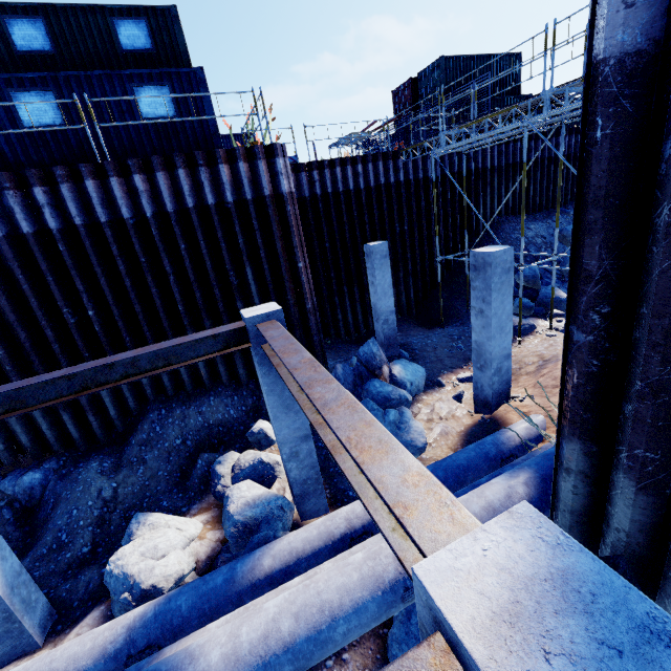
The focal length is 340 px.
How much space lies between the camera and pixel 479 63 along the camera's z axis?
20359 millimetres

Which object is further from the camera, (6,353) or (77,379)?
(6,353)

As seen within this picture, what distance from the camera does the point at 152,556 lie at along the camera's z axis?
5.73 meters

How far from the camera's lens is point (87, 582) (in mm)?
6230

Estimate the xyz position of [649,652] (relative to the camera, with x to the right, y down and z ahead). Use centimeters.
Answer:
(91, 92, 97)

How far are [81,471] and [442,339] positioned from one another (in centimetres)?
1249

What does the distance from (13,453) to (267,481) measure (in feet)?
22.5

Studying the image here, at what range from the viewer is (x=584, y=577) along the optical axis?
118 centimetres

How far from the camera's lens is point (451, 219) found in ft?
54.5

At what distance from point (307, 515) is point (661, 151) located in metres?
7.14

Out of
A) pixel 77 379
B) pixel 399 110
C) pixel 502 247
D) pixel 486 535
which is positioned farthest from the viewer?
pixel 399 110

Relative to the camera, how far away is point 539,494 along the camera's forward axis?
4371 mm

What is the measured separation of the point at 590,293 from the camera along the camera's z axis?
2756mm

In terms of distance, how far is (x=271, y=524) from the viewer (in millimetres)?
6082

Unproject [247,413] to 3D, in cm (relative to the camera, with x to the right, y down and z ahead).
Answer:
(-260, 232, 995)

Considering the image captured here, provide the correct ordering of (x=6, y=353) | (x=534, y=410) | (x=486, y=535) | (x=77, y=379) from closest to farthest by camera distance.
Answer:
1. (x=486, y=535)
2. (x=77, y=379)
3. (x=534, y=410)
4. (x=6, y=353)

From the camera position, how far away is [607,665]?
96 cm

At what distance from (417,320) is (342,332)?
4.05m

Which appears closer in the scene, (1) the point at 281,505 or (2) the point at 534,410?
(1) the point at 281,505

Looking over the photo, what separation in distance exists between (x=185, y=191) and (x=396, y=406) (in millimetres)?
7701

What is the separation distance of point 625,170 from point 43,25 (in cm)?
1567

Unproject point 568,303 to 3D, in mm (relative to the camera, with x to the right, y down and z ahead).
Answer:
(2154, -295, 3098)

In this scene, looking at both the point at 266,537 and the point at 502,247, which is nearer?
the point at 266,537
